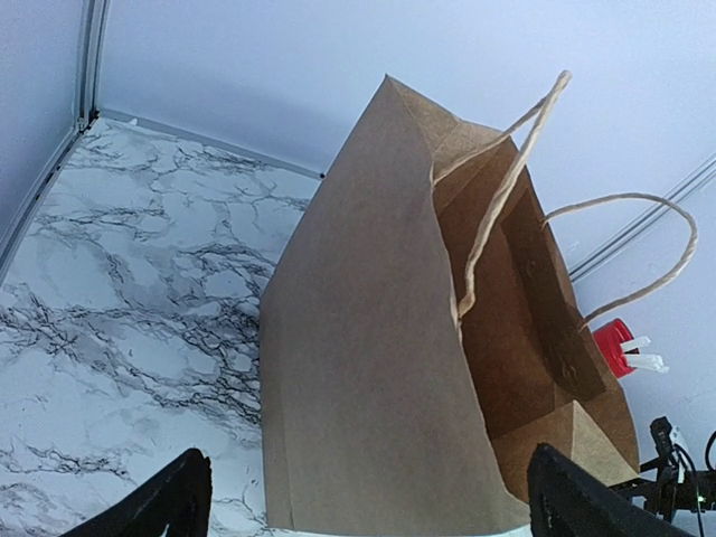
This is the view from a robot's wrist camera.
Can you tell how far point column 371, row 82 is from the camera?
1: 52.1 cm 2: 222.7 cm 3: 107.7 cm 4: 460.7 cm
1: 52.1 cm
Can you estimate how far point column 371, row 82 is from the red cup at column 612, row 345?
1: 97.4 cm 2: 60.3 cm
2: 60.3 cm
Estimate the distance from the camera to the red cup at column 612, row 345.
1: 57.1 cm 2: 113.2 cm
1: 57.1 cm
